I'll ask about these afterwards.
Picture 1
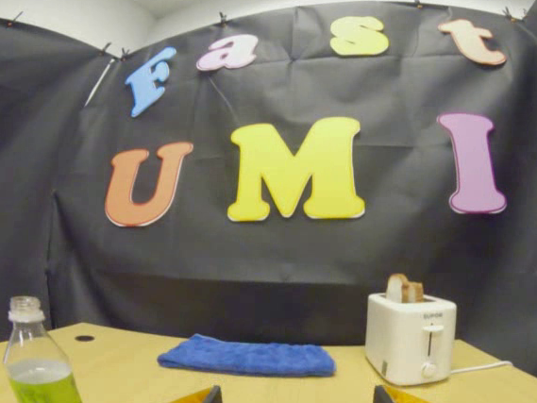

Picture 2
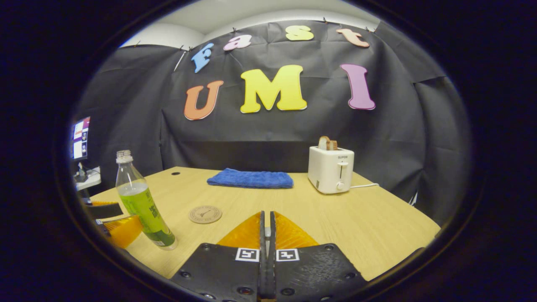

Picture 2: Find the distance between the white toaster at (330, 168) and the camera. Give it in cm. 40 centimeters
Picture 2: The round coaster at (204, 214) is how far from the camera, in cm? 29 centimeters
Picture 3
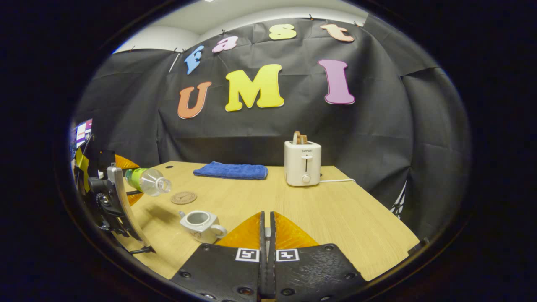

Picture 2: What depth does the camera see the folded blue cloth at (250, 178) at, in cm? 56 centimeters
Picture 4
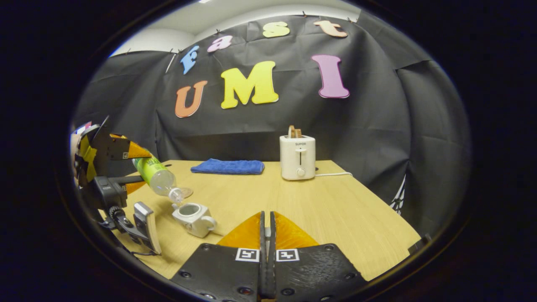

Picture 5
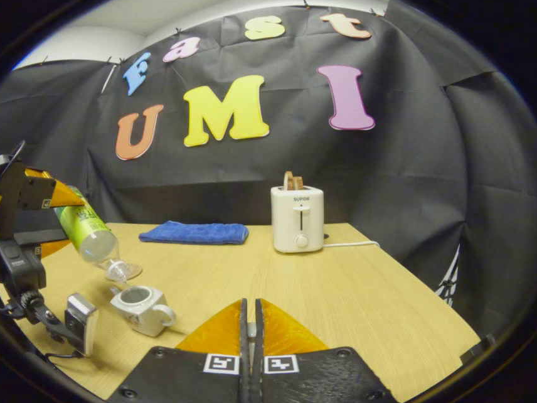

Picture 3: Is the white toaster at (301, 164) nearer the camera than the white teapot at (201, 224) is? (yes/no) no
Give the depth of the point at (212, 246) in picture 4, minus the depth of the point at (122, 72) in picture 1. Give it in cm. -112 centimeters
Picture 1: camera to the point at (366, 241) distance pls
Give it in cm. 67 centimeters
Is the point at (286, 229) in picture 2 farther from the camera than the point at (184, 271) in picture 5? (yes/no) no
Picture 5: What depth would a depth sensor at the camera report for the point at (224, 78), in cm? 67 centimeters
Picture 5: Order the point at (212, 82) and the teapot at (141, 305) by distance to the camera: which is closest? the teapot at (141, 305)
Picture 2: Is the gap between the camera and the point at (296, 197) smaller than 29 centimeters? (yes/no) no
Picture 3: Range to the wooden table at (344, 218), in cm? 25 centimeters
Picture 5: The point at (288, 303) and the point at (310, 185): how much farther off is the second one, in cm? 41 centimeters
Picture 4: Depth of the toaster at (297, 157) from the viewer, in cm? 45 centimeters
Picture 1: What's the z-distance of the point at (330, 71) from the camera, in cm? 86 centimeters
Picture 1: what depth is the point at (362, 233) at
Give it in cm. 68 centimeters
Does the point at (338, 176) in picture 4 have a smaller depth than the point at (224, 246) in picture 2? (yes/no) no
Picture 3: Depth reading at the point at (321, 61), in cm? 50 centimeters
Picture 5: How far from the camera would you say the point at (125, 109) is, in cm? 79 centimeters
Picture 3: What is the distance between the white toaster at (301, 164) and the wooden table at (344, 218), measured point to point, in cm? 25 centimeters
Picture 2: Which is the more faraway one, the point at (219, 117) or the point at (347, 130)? the point at (219, 117)
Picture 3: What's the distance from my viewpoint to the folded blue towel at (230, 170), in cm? 60 centimeters
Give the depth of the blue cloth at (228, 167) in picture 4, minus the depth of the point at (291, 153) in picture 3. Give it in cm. 13 centimeters
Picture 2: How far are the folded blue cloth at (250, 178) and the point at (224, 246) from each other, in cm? 50 centimeters
